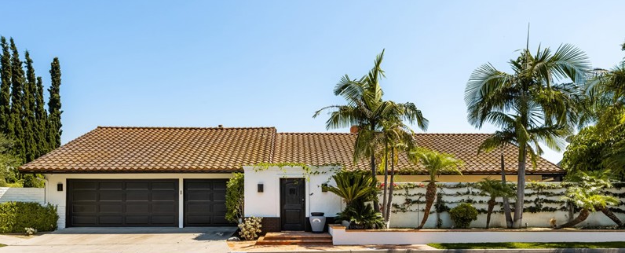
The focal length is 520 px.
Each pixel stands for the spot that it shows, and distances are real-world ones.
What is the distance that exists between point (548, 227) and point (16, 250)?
16176 millimetres

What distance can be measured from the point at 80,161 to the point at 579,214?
1751cm

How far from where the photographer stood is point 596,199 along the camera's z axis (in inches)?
630

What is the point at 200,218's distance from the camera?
1959 centimetres

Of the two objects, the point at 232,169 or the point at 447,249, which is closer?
the point at 447,249

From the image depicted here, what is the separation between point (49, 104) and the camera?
30.7 m

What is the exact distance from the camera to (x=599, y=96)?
694 inches

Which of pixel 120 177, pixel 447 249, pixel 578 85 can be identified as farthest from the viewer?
pixel 120 177

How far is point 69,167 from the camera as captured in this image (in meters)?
18.7

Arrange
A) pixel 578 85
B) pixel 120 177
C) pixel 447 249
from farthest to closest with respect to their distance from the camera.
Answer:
pixel 120 177 > pixel 578 85 > pixel 447 249

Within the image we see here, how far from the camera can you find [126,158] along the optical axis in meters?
20.2

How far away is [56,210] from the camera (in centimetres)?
1897

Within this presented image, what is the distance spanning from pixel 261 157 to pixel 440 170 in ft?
24.9

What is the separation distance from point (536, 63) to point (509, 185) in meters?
3.92

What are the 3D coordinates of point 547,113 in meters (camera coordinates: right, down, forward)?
(7.05, -0.39, 15.75)

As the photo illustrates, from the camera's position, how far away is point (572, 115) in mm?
16038

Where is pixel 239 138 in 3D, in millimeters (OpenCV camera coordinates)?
(-3342, 555, 23884)

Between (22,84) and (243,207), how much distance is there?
57.9 ft

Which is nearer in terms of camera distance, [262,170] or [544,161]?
[262,170]

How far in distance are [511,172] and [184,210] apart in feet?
41.3

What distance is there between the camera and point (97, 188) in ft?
64.6

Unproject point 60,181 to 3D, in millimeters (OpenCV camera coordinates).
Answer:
(-9283, 2013, 19344)

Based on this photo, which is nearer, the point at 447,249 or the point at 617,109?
the point at 447,249
